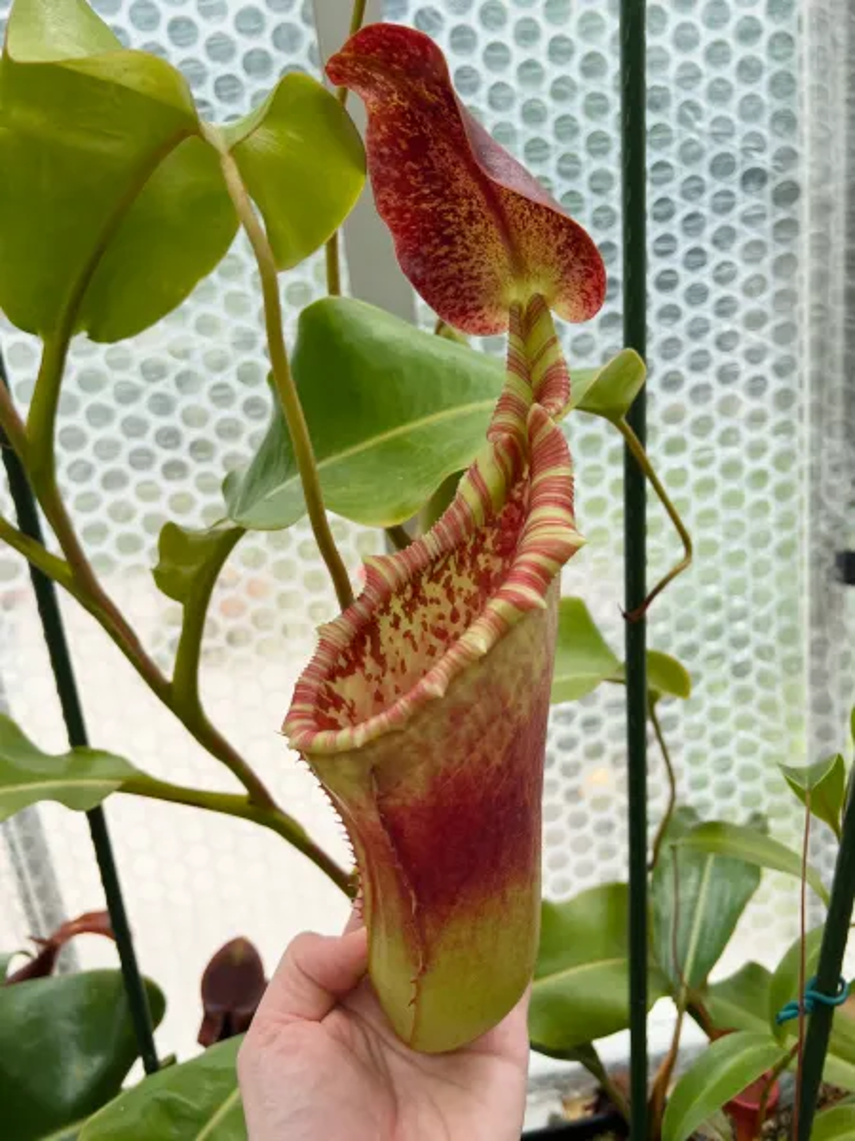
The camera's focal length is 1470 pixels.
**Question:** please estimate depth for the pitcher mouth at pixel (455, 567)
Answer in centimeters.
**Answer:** Approximately 45.6 cm.

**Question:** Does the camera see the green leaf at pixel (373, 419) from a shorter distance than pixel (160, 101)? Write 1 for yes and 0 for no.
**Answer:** 0

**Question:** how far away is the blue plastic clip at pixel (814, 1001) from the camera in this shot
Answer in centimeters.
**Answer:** That's 51.2 cm.

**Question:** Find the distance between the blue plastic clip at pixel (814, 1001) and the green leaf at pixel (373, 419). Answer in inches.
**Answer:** Close to 10.0 in.

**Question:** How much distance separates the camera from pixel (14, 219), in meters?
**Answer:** I'd say 0.471 m.

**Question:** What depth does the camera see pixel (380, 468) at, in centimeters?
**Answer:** 50.7 cm or so.

